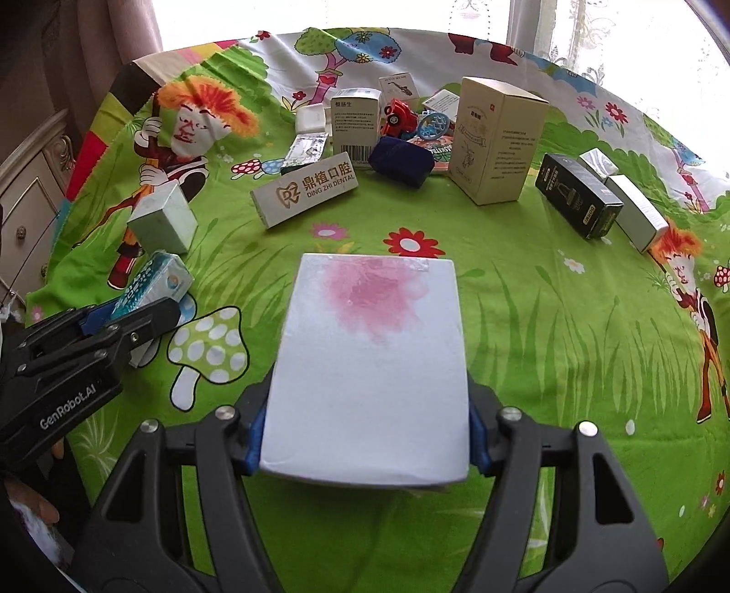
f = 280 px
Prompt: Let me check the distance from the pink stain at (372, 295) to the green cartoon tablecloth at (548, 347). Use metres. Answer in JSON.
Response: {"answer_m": 0.11}

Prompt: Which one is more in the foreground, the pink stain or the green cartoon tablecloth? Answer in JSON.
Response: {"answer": "pink stain"}

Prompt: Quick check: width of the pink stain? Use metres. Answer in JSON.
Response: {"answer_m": 0.03}

